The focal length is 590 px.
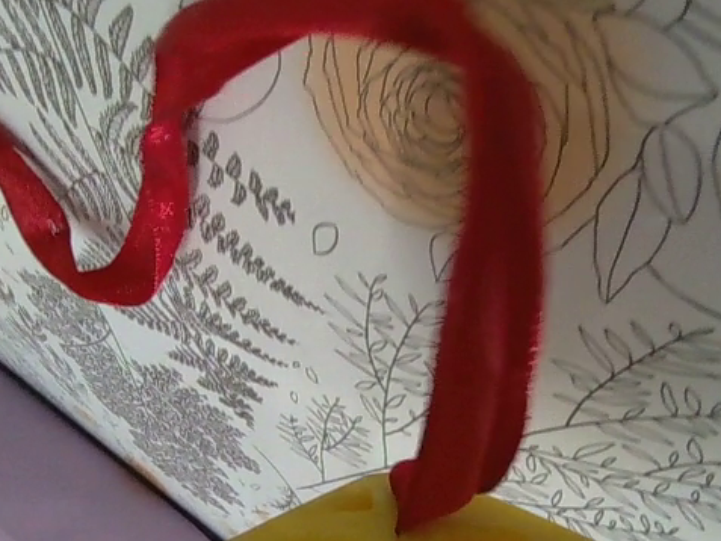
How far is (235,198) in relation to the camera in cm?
10.5

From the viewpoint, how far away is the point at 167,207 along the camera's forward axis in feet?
0.370

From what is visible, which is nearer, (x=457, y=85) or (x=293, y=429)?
(x=457, y=85)

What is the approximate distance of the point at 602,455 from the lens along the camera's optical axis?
9.4 centimetres

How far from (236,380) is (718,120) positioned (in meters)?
0.135

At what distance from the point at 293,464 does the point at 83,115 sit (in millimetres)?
118

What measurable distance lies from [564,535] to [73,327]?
19.7 cm

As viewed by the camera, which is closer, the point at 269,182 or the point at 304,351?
the point at 269,182

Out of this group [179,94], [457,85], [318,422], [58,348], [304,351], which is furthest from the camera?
[58,348]

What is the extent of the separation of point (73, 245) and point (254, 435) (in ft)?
0.252

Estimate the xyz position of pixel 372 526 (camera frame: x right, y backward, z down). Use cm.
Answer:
(0.2, -7.2, 3.1)

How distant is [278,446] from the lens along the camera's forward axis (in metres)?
0.179

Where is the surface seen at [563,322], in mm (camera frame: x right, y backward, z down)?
(28, -80, 7)

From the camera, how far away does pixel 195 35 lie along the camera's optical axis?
0.079 meters

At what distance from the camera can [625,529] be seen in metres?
0.105

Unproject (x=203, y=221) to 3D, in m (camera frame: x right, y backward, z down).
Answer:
(-0.030, -0.116, -0.009)

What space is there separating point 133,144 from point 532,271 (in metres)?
0.078

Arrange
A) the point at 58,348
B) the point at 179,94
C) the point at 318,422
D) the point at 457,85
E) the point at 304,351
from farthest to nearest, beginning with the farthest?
the point at 58,348 → the point at 318,422 → the point at 304,351 → the point at 179,94 → the point at 457,85

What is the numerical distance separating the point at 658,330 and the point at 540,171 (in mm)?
26

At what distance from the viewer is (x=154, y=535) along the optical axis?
1.104 ft

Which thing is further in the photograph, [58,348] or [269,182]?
[58,348]

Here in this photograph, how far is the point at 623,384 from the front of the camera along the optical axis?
0.081 meters

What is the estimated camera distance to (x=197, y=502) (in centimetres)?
31.0
